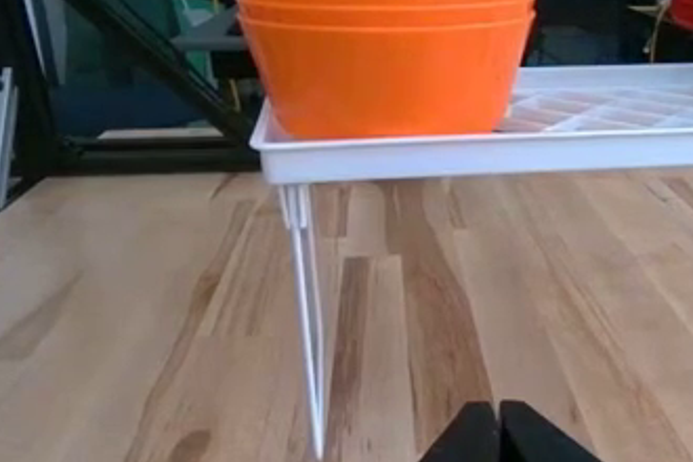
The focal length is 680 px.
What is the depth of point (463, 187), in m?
0.669
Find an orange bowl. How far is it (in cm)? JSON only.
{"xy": [362, 80], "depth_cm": 25.7}
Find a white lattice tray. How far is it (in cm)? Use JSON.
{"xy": [584, 131], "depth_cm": 26.7}
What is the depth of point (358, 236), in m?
0.565
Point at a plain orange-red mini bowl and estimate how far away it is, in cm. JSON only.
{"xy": [505, 9], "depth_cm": 26.1}
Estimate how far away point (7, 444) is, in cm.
33.6
